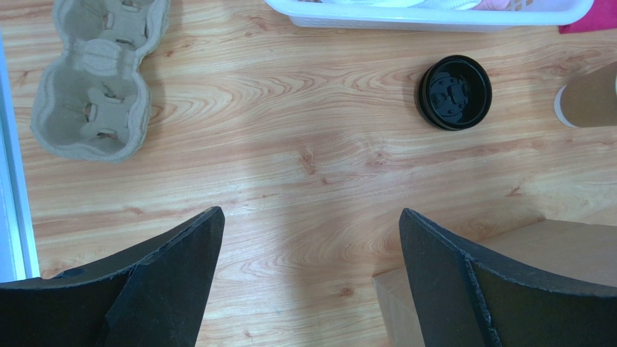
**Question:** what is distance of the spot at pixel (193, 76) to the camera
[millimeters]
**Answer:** approx. 376 mm

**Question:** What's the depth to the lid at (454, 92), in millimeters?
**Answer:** approx. 391 mm

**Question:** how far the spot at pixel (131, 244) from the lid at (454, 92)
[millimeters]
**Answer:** approx. 433 mm

